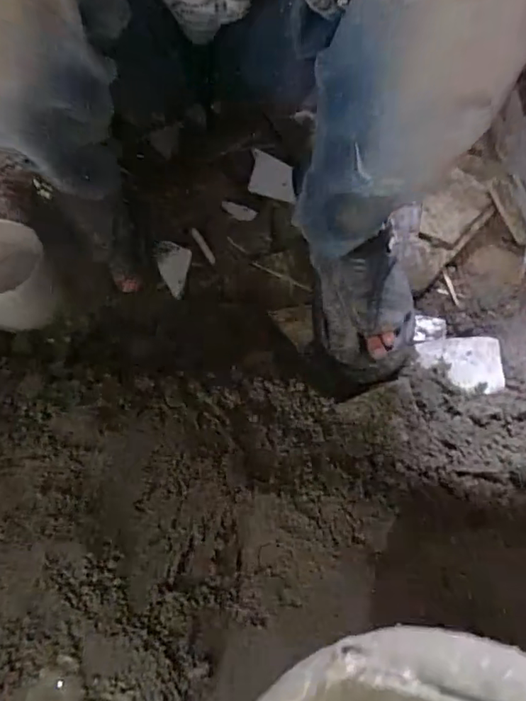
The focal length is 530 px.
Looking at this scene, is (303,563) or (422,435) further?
(422,435)

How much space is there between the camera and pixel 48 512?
1.422ft

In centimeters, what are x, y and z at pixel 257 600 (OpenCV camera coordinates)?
(-0.4, 19.7, 41.8)

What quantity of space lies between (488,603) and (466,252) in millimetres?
399

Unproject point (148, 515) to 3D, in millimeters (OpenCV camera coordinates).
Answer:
(-95, 138, 442)

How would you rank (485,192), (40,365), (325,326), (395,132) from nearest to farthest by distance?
(395,132)
(40,365)
(325,326)
(485,192)

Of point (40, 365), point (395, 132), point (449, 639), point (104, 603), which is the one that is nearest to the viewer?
point (449, 639)

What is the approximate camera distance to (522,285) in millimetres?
626

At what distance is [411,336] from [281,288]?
15.6 centimetres

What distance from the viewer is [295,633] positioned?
0.407 metres

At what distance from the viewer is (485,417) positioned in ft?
1.622

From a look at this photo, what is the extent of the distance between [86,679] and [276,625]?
0.476 ft

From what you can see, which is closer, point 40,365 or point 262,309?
point 40,365

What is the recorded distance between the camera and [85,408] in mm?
470

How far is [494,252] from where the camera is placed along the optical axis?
649 millimetres

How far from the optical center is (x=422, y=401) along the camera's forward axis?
515mm

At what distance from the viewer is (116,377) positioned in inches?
19.18

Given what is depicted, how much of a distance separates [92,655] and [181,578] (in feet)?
0.268

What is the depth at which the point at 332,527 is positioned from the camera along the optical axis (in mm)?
445

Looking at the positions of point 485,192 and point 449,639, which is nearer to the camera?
point 449,639

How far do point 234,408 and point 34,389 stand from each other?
18.1 centimetres

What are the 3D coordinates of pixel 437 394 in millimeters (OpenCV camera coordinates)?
(172, 44, 524)

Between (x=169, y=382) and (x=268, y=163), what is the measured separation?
1.048 ft
